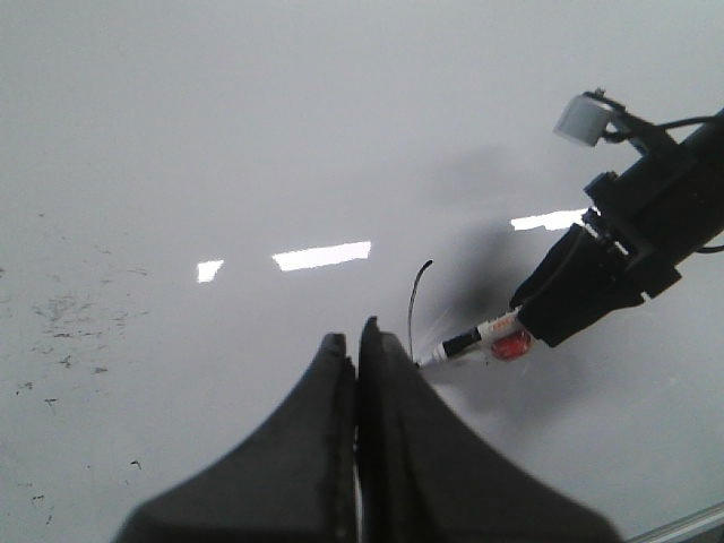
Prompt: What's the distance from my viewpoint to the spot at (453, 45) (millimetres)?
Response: 452mm or so.

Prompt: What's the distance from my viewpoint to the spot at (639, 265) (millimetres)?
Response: 324mm or so.

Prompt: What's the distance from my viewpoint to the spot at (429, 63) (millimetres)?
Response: 444mm or so.

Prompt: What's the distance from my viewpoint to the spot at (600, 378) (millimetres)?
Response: 462mm or so.

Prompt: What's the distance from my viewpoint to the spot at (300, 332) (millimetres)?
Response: 390mm or so.

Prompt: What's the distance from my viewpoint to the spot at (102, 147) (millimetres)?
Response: 358mm or so.

